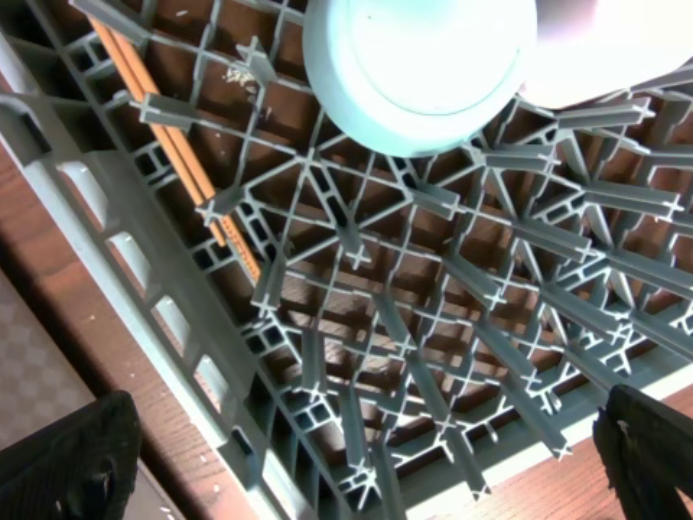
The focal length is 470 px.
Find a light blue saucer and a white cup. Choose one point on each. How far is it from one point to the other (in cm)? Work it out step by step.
Light blue saucer: pixel (417, 65), depth ≈ 20.9 cm
White cup: pixel (627, 29), depth ≈ 20.3 cm
Difference across the image ≈ 9.2 cm
Depth difference = 20.9 − 20.3 = 0.6 cm
Total distance = √(difference across the image² + depth difference²) = √(9.2² + 0.6²) = 9.2 cm
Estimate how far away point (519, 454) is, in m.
0.348
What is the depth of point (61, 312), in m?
0.312
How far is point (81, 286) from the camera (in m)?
0.310
